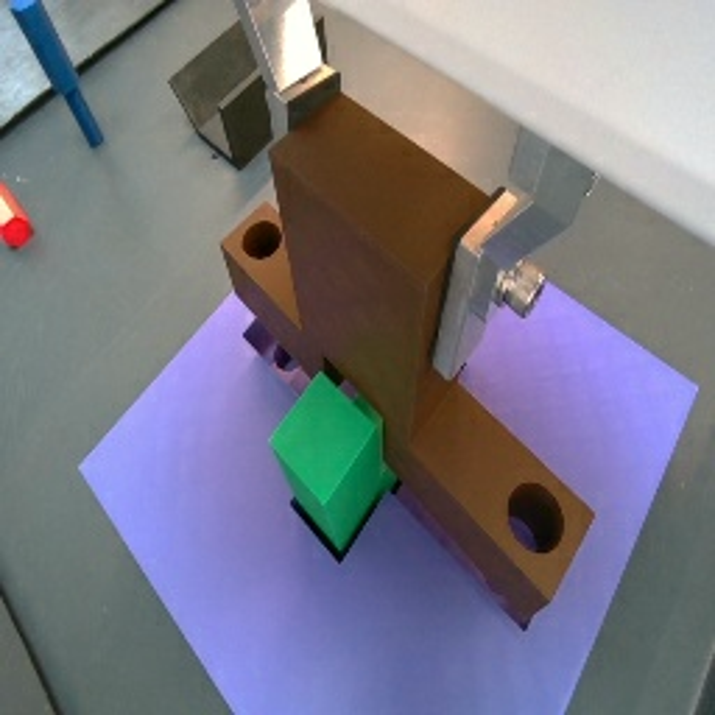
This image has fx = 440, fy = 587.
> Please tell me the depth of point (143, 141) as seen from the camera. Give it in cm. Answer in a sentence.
In this image, the depth of point (143, 141) is roughly 42 cm.
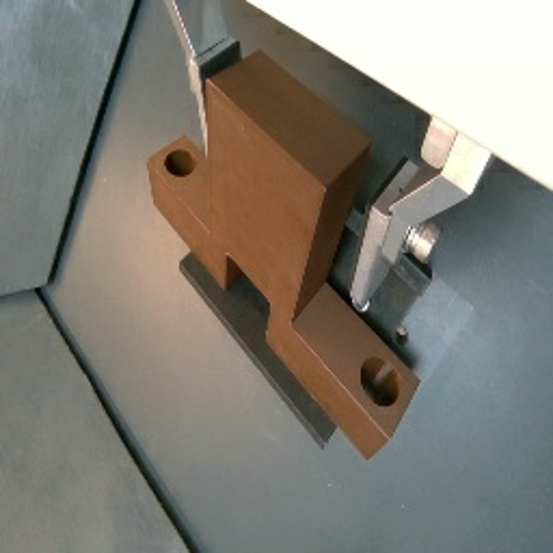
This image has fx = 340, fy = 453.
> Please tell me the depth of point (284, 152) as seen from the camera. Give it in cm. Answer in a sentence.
In this image, the depth of point (284, 152) is roughly 12 cm.
